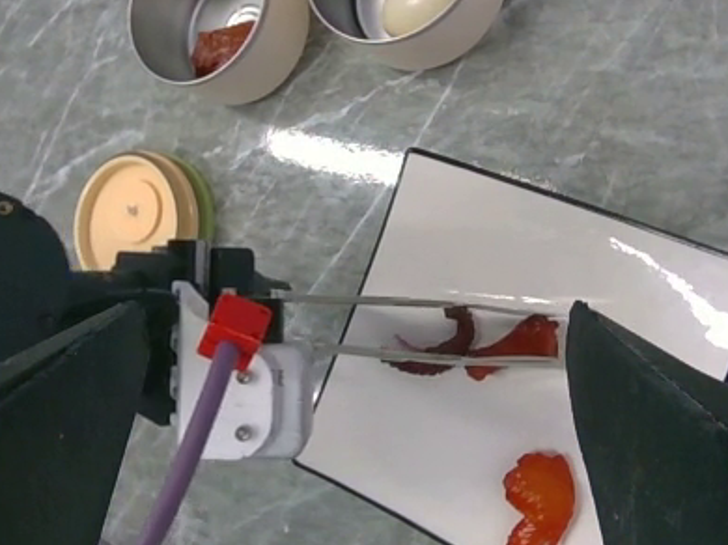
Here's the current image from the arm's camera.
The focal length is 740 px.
3D dist the spot at pixel (611, 208) to the spot at pixel (376, 447) (inches) = 7.9
farther of the spot at pixel (191, 176) and the spot at pixel (376, 447) = spot at pixel (191, 176)
camera proximity the spot at pixel (719, 286) vs the spot at pixel (88, 491) = spot at pixel (88, 491)
